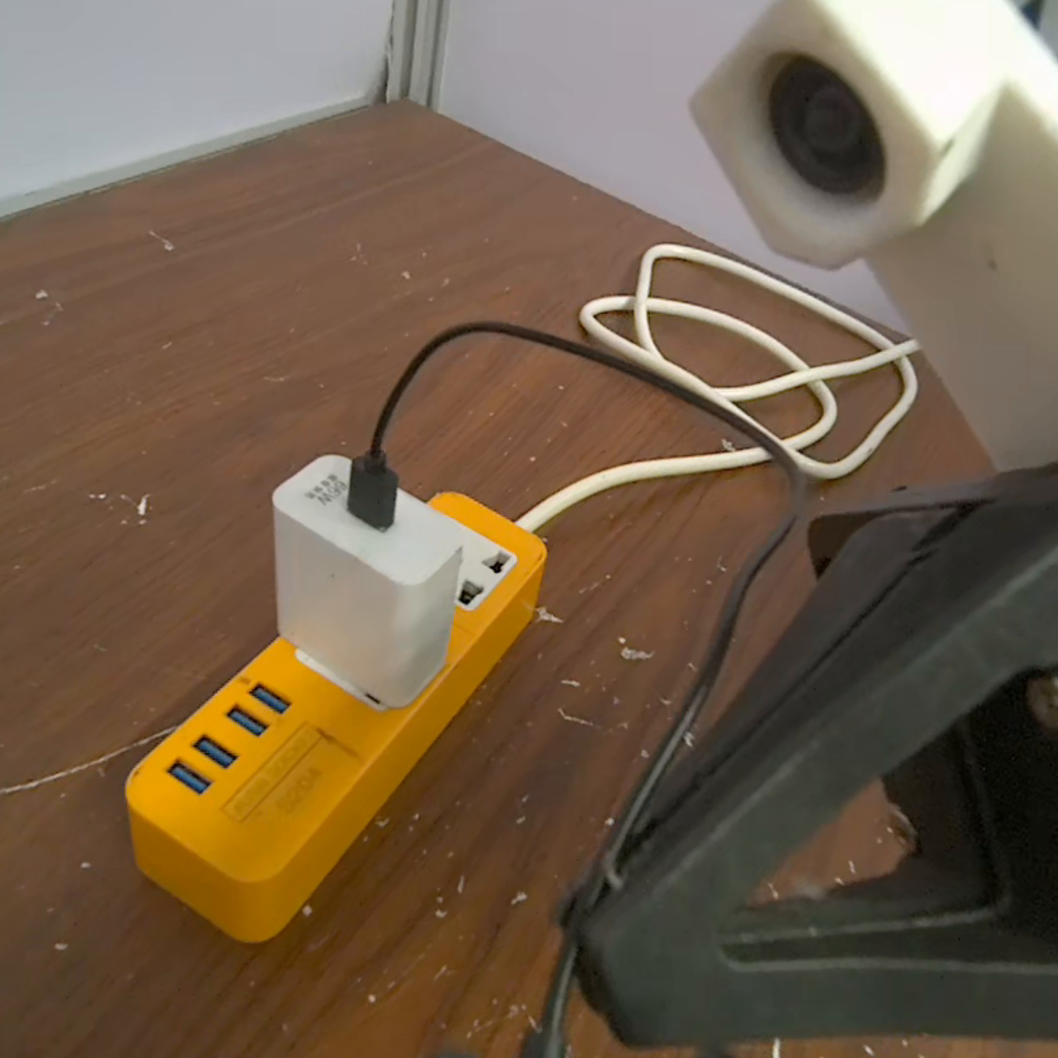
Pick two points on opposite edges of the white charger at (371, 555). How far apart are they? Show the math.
True size: about 6.0 cm
Edge pixels: (308, 663), (408, 494)
Size in the image = sqrt((408 - 308)^2 + (663 - 494)^2) = 196 px
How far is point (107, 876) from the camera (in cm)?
24.3
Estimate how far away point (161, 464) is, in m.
0.357
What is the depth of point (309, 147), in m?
0.594
